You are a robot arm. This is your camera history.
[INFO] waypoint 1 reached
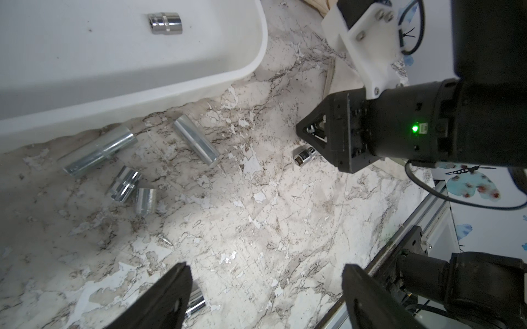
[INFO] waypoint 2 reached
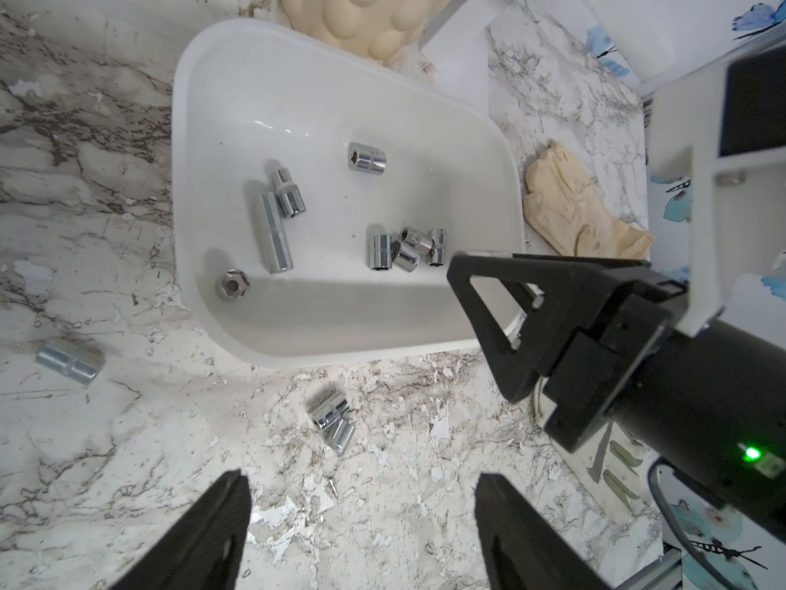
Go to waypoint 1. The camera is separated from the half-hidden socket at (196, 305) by 6.3 in.
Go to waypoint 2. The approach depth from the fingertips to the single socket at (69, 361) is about 2.7 in.
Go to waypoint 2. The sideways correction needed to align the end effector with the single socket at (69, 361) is 5.6 in left.
